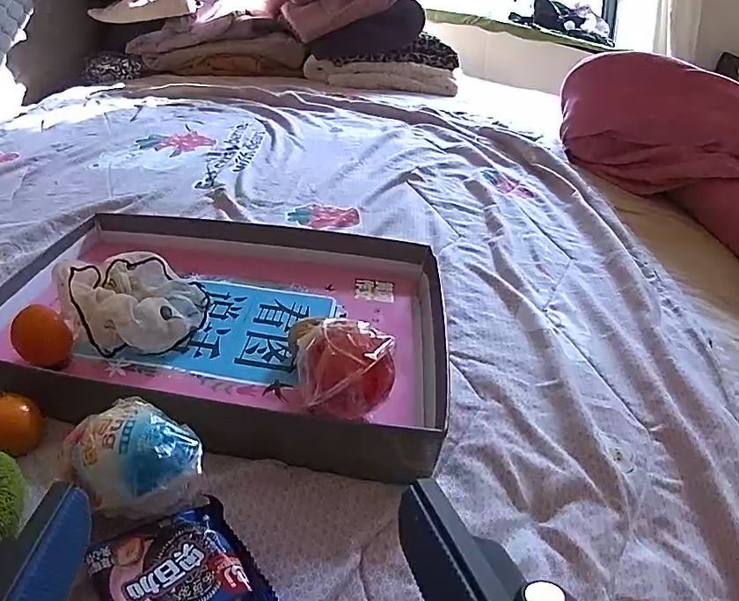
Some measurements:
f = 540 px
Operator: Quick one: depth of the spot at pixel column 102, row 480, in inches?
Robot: Its depth is about 7.2in.
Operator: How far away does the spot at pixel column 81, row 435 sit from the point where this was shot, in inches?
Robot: About 7.7in.
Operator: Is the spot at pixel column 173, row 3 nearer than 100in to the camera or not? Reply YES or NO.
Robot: YES.
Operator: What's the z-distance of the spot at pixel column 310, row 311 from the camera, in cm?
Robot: It's 39.1cm away.
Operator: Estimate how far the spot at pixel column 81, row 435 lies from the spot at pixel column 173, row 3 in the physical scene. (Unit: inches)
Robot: About 51.9in.
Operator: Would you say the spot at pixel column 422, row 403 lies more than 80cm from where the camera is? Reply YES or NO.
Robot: NO.
